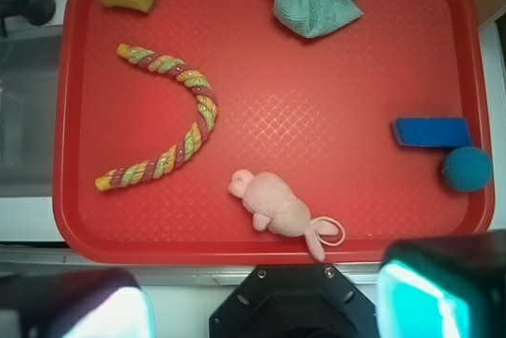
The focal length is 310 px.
From the camera's view, relative to the flat blue sponge, the red tray @ <265, 58> is on the left.
For the pink plush mouse to get to the blue ball, it must be dragged across the image to the right.
Sliding the blue ball over to the red tray @ <265, 58> would move it in the image in this vertical direction: up.
For the red tray @ <265, 58> versus the pink plush mouse in the camera frame, the vertical direction is up.
The vertical direction in the picture that takes the pink plush mouse to the flat blue sponge is up.
